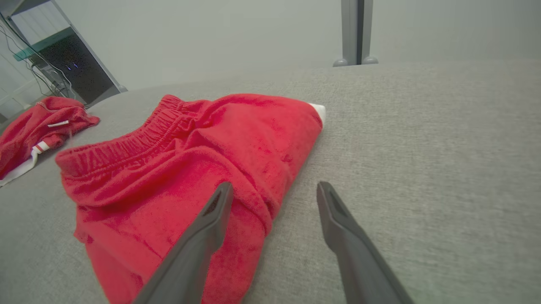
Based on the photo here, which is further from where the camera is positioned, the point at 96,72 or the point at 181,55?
the point at 96,72

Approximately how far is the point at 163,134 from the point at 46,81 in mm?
1937

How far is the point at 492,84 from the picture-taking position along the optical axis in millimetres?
168

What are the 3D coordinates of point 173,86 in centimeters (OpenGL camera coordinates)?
(-18.0, 15.4, -38.6)

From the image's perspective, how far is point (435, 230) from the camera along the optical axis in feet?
0.335

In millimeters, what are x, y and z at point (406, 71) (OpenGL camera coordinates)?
(143, 102, -214)

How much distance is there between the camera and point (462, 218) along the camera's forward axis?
4.05 inches

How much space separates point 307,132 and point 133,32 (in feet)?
2.833

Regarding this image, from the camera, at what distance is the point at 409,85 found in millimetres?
194

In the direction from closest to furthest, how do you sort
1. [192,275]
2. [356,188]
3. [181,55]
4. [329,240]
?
[192,275]
[329,240]
[356,188]
[181,55]

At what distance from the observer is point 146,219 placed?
114 mm

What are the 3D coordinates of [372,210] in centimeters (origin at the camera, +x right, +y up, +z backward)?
(5.8, -2.4, -11.6)

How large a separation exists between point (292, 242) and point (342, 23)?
0.564 meters

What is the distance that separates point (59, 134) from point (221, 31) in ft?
1.593

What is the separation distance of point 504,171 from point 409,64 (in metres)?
0.161

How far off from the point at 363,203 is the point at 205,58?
2.422 feet

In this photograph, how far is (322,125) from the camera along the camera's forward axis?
157 mm

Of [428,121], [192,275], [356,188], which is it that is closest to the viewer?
[192,275]

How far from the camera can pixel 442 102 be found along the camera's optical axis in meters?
0.165

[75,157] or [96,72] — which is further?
[96,72]

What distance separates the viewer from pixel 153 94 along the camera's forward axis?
382mm

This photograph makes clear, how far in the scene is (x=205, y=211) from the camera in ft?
0.286

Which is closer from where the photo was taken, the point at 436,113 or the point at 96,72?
the point at 436,113
